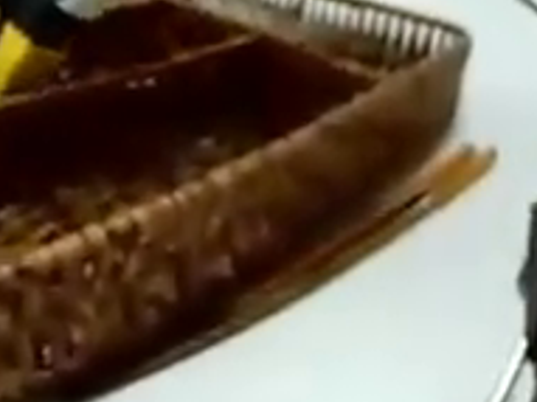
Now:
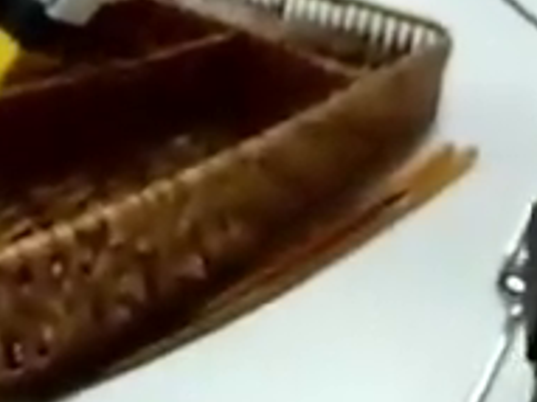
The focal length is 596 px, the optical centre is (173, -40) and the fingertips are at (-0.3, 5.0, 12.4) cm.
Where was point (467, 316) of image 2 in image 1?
[488, 317]
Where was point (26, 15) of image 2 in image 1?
[38, 10]
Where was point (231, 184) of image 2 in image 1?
[259, 185]
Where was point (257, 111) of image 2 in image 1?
[280, 112]
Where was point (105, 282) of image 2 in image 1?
[136, 283]
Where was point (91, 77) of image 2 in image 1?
[114, 81]
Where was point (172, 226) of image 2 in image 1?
[203, 226]
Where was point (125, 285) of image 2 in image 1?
[155, 286]
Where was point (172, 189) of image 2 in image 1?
[203, 191]
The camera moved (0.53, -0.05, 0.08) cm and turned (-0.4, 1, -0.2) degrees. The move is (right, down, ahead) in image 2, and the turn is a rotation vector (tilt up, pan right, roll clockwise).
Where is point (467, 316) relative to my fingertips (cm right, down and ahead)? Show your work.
In image 1: (488, 317)
Lens distortion: too large to triangulate
Depth by eye ≈ 15.8 cm
Right of the camera ≈ 10.1 cm
Down from the camera ≈ 12.2 cm
Offset = (right, down, depth) - fingertips = (10.1, 12.2, 15.8) - (-0.3, 5.0, 12.4) = (10.4, 7.2, 3.4) cm
Between the fingers? no
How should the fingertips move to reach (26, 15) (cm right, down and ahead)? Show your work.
In image 1: (38, 10)
Lens distortion: too large to triangulate
Depth by eye ≈ 24.6 cm
Right of the camera = (x - centre x) × depth / focal length = (26 - 173) × 24.6 / 596 = -6.1 cm
Down from the camera = (y - centre y) × depth / focal length = (15 - (-40)) × 24.6 / 596 = 2.3 cm
Offset = (right, down, depth) - fingertips = (-6.1, 2.3, 24.6) - (-0.3, 5.0, 12.4) = (-5.8, -2.7, 12.2) cm
Between the fingers? no
